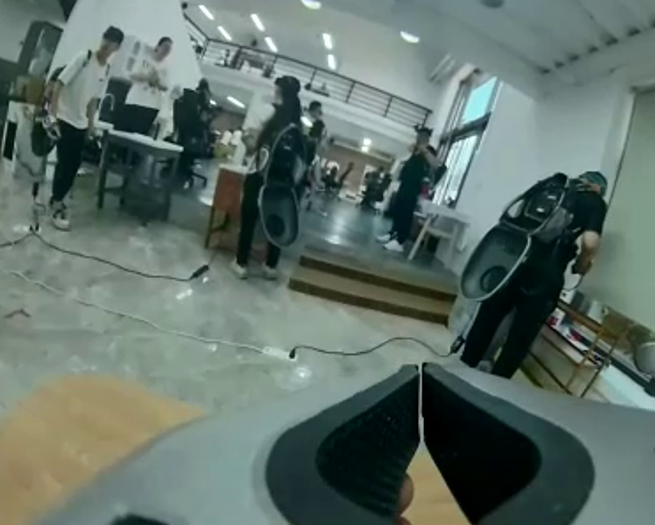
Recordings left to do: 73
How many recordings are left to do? There are 73 recordings left to do.
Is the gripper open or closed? The gripper looks closed, with its two jaws meeting at the tips.
How far away does pixel (357, 9) sit from the point where this was shot? 200cm
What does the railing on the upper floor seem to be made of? It seems to be made of dark metal.
From where this photo was taken, how far away is pixel (410, 209)? 306cm
Is it the case that pixel (180, 216) lies farther from the camera than the hall at pixel (272, 197)? yep
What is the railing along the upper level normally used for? Keeping people from falling
what depth is pixel (180, 313) at 157cm
